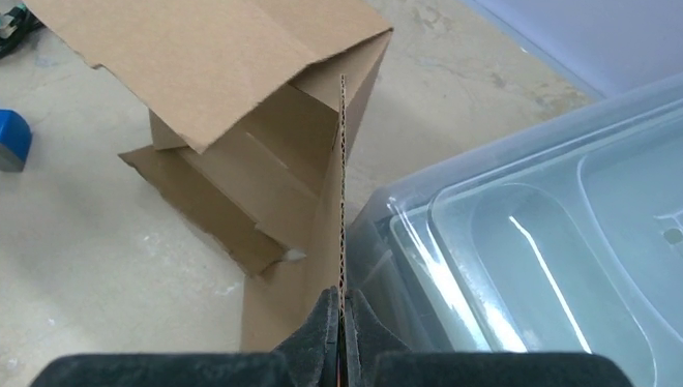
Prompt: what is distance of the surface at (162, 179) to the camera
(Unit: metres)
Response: I'd say 0.46 metres.

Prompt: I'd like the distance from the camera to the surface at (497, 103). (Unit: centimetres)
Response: Roughly 55 centimetres from the viewpoint.

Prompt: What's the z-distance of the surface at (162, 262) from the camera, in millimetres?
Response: 433 millimetres from the camera.

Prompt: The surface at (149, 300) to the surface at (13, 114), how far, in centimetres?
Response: About 23 centimetres, straight-line.

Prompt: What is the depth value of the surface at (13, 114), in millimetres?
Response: 441 millimetres or so.

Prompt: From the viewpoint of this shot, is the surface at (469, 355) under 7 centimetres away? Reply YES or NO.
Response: YES

